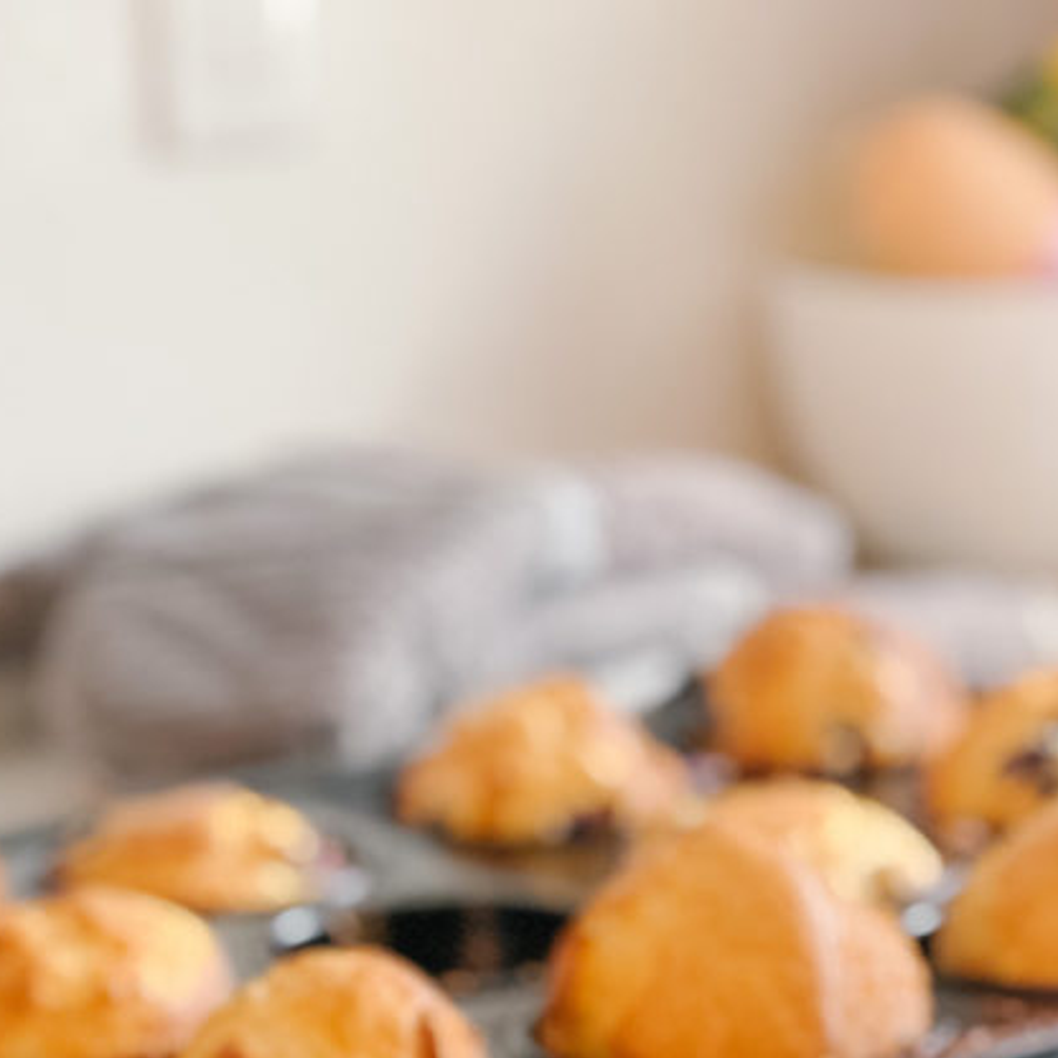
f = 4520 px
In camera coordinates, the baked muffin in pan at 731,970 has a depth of 2.7 feet.
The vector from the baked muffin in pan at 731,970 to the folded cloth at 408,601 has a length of 1.3 feet.
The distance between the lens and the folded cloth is 3.9 feet.
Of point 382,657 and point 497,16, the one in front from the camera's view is point 382,657.
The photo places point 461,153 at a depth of 4.7 feet.
